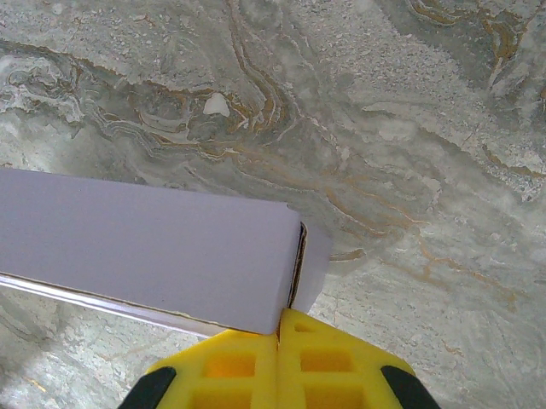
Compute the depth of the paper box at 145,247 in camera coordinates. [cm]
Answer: 9.2
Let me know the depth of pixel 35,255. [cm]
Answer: 10.0
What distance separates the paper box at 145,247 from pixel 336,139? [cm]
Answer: 17.4
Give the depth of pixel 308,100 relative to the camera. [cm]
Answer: 24.0
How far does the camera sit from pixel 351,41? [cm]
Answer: 23.3
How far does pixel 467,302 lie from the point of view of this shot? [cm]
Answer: 21.5
